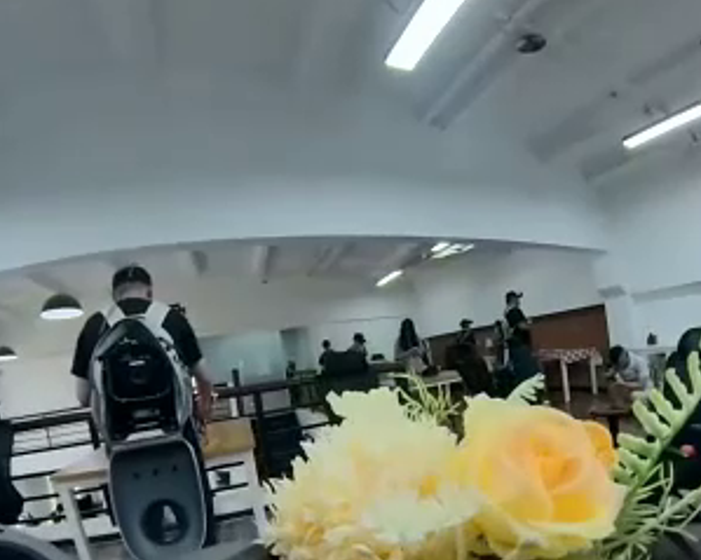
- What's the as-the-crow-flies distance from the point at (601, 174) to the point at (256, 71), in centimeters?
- 490.3 centimeters.
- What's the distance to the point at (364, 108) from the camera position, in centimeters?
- 387.7 centimeters.
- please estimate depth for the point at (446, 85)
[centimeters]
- 363.0 centimeters.
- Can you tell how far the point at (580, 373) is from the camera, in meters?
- 5.711 meters.
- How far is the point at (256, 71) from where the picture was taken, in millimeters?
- 3457 millimeters.
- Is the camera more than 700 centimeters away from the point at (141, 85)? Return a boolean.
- False
